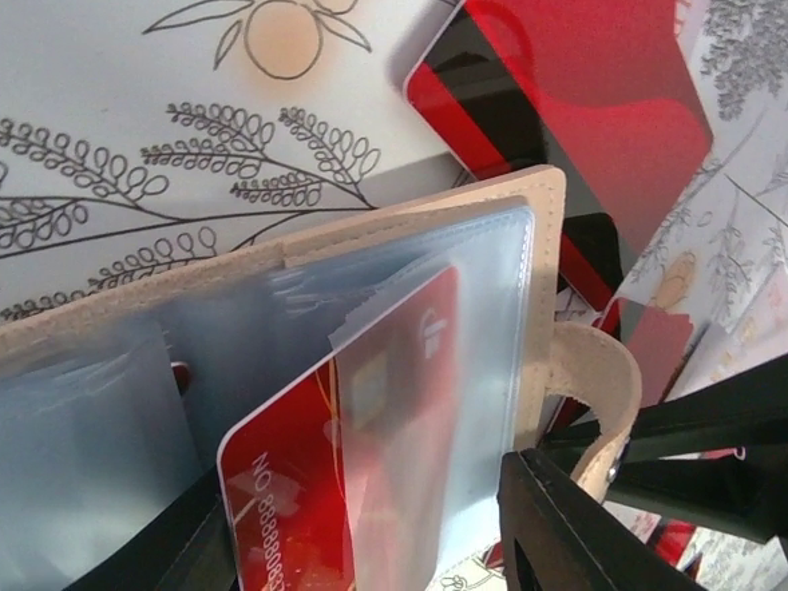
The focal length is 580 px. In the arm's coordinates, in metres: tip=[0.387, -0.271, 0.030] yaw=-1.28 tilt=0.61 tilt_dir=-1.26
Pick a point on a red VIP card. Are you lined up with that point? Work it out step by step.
Red VIP card: pixel (323, 460)
Going straight down, the gripper lands at: (382, 470)
Error right in the image ≈ -0.012 m
Error up in the image ≈ 0.011 m
Image right, in the arm's axes = (cos(yaw), sin(yaw)) = (cos(-1.28), sin(-1.28)) = (0.287, -0.958)
Image up, in the arm's axes = (-sin(yaw), cos(yaw)) = (0.958, 0.287)
Move = error right * image right + error up * image up = -0.012 * (0.287, -0.958) + 0.011 * (0.958, 0.287) = (0.007, 0.015) m
New position = tip + move = (0.387, -0.271) + (0.007, 0.015) = (0.394, -0.256) m
Distance to move = sqrt(0.007^2 + 0.015^2) = 0.017 m
Lined up (within 0.02 m)? 0.017 < 0.02, so yes
